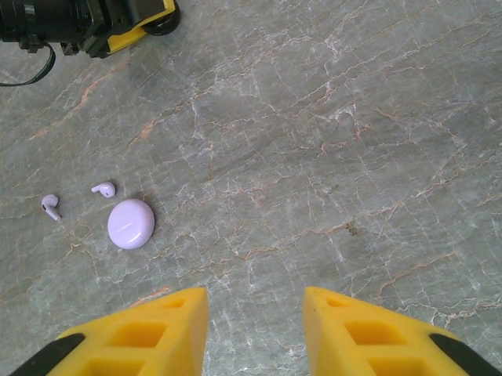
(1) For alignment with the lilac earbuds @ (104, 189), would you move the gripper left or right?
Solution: Left, no doubt.
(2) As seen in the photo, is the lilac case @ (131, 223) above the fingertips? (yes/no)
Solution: Yes.
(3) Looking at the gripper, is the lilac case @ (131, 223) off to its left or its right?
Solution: The answer is left.
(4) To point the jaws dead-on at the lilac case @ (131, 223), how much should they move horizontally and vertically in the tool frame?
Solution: Move 11.8 cm left and 8.9 cm down.
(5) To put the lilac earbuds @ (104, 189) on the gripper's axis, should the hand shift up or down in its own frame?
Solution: It's down.
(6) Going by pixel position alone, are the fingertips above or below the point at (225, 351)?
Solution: In the picture, the fingertips are above the point at (225, 351).
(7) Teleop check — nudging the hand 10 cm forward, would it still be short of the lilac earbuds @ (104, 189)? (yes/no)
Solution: yes
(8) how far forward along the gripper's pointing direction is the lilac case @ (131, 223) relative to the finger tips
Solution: Looks like 17.9 cm.
